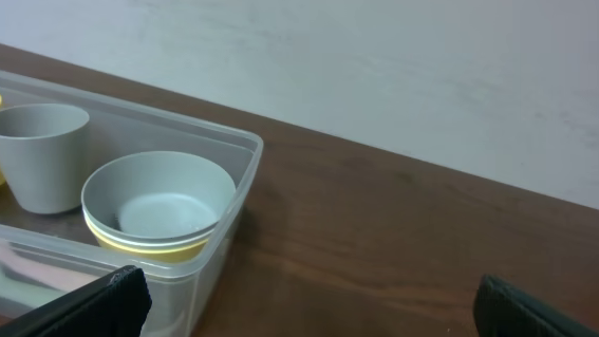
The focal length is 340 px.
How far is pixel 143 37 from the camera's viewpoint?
0.598 meters

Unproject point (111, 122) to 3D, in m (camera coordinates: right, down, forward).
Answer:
(-0.182, -0.045, 0.334)

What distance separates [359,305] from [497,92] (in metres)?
0.418

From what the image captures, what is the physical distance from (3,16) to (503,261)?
0.903 metres

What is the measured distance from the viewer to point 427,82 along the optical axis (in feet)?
1.786

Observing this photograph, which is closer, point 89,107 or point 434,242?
point 89,107

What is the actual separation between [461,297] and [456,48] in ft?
1.194

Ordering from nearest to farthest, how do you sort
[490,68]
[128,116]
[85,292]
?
[85,292] → [128,116] → [490,68]

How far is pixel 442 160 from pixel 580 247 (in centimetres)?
23.3

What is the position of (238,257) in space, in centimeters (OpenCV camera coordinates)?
(-5.9, 8.5, 33.0)

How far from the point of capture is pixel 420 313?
0.315 m

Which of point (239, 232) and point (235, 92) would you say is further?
point (235, 92)

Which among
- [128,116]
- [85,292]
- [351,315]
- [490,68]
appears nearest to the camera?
[85,292]

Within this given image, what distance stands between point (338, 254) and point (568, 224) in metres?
0.416

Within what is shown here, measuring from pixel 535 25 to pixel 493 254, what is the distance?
0.331 meters

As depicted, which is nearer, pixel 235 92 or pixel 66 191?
pixel 66 191

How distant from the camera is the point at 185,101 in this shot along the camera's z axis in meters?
0.608

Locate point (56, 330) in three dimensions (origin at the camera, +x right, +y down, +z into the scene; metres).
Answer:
(-0.047, 0.031, 0.066)

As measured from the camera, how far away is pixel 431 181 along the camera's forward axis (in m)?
0.554

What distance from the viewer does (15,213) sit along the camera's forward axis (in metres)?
0.315

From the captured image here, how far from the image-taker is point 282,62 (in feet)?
1.882

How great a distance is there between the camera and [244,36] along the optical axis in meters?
0.564

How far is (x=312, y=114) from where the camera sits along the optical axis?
23.87 inches
